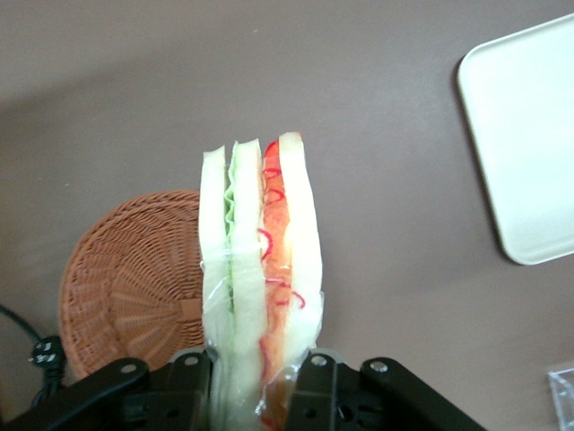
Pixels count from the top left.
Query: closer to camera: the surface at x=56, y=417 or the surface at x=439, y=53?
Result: the surface at x=56, y=417
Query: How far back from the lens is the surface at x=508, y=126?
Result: 409 millimeters
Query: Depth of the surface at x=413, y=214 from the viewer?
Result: 425 millimeters
